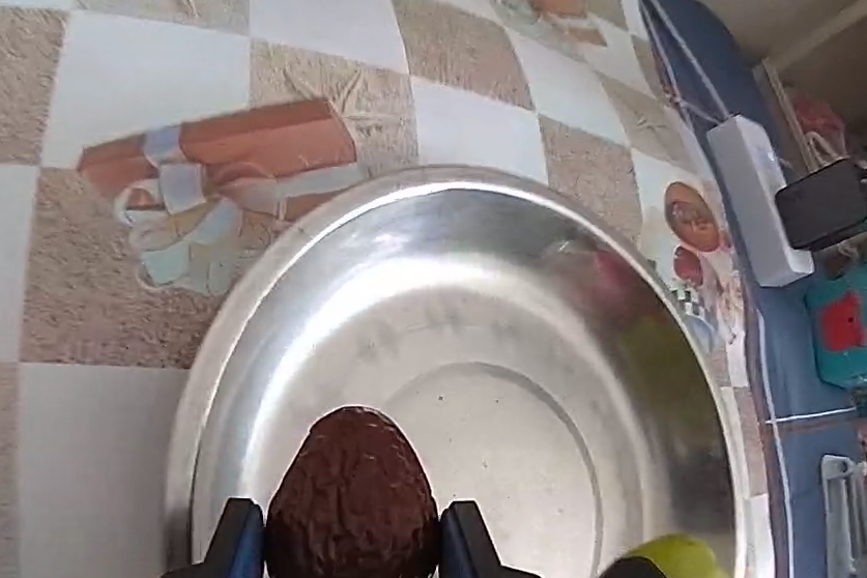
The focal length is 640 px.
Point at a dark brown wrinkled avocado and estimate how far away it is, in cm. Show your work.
Location: (351, 517)
Endpoints: (267, 518), (438, 518)
Size in pixels = 438 - 267 = 171 px
Real size ≈ 3.3 cm
Distance = focal length × real size / size in pixels = 640 × 3.3 / 171 = 12.4 cm
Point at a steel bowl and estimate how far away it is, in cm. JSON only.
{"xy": [541, 263], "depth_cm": 23.2}
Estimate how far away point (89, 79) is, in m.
0.185
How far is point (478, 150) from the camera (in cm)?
24.4
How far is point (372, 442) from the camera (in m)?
0.126
